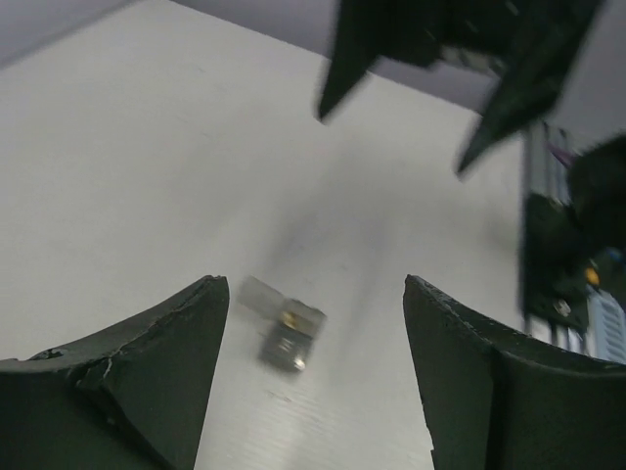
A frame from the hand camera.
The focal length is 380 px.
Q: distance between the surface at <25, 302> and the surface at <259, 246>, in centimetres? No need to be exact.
21

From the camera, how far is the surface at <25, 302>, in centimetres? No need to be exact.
33

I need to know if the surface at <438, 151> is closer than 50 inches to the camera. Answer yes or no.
yes

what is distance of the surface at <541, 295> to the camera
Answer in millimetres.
417

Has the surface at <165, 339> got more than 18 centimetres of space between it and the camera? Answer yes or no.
no

